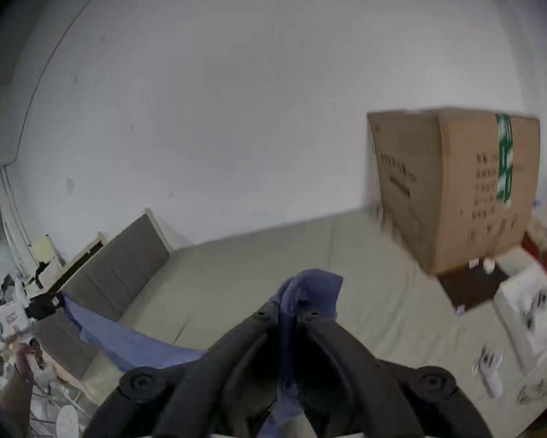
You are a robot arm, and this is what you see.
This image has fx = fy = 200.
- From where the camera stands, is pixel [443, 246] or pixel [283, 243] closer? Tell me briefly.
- Pixel [443, 246] is nearer the lens.
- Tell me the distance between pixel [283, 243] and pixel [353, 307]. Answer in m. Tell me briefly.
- Approximately 0.537 meters.
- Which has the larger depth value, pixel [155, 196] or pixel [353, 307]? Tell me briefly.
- The farther one is pixel [155, 196].
